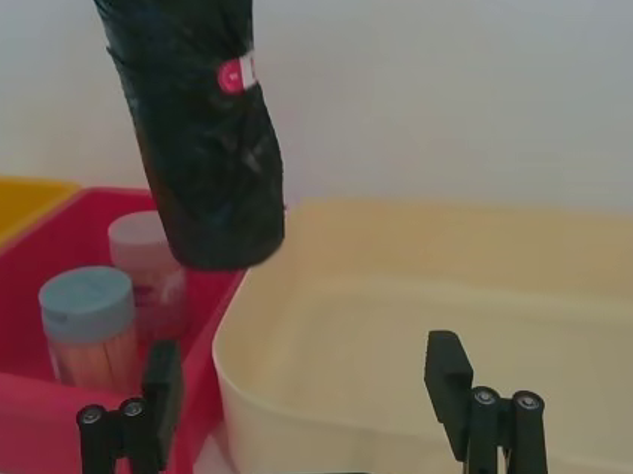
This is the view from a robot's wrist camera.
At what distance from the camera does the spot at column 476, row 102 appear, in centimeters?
48.8 cm.
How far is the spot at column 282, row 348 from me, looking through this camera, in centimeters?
41.5 cm.
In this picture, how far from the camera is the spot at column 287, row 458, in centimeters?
26.1 cm.
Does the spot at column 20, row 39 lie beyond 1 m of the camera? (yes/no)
No.
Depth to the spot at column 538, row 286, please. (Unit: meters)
0.475 m.
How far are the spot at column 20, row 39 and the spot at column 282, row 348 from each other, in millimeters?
367 mm.
